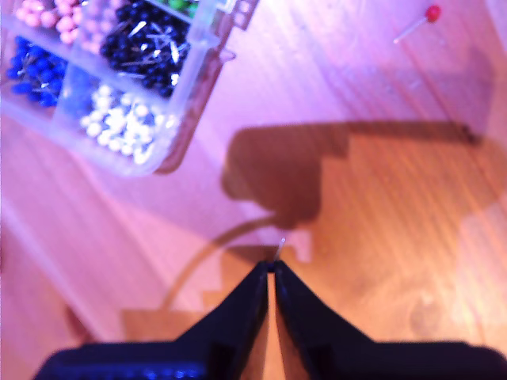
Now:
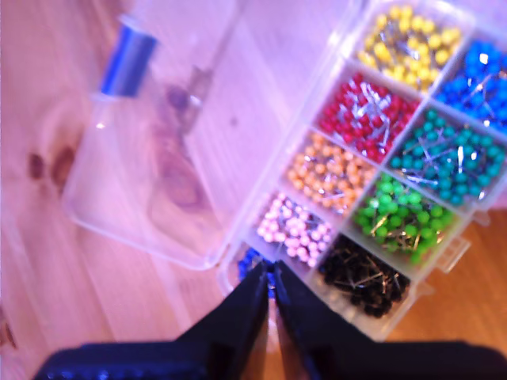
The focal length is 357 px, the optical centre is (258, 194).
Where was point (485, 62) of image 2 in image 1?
out of view
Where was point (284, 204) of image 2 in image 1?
out of view
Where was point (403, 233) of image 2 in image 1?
out of view
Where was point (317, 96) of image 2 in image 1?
out of view
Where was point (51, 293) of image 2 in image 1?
out of view
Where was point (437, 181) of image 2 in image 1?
out of view
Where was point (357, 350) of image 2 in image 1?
on the gripper
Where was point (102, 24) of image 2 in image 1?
out of view
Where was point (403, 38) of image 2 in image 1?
out of view
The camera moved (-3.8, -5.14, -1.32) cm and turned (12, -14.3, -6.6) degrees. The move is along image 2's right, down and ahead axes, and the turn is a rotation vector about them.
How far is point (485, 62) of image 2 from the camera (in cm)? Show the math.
Match in image 1: out of view, so can't triangulate
Depth: about 11.1 cm
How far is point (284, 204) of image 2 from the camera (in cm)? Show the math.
Match in image 1: out of view, so can't triangulate
Depth: about 14.5 cm
